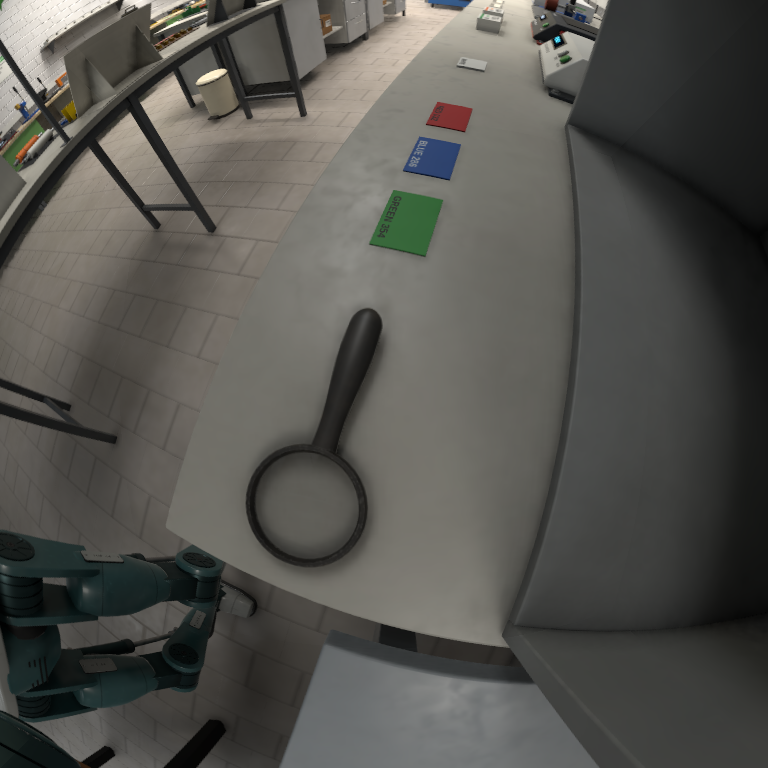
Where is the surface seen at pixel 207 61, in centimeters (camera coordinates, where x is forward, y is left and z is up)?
(150.9, 139.9, 255.6)

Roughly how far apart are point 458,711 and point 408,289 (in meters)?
0.340

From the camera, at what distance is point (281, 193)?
1459mm

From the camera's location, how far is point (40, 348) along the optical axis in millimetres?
1312

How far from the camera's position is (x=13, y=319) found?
56.03 inches

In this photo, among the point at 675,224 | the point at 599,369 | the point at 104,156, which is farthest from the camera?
the point at 104,156

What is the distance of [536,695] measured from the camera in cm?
16.3

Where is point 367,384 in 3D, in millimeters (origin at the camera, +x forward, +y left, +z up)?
(240, 12, 0)

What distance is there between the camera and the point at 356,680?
177 millimetres

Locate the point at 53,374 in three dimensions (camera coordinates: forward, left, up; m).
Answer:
(1.251, 1.876, 0.054)

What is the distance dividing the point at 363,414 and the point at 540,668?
19.9cm

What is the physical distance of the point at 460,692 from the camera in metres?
0.170

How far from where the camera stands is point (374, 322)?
0.235 m

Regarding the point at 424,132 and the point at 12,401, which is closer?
the point at 424,132

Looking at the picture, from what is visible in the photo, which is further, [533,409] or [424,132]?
[424,132]

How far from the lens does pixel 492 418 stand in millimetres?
229

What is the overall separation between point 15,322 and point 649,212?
10.921ft

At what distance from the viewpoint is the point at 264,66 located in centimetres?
159.5

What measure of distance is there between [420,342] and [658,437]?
8.23 inches

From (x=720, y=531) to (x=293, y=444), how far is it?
383 mm

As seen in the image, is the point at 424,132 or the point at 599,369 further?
the point at 424,132

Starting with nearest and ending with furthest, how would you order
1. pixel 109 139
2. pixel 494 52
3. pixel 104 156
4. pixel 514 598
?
pixel 514 598 < pixel 494 52 < pixel 104 156 < pixel 109 139

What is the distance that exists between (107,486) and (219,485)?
1434 mm
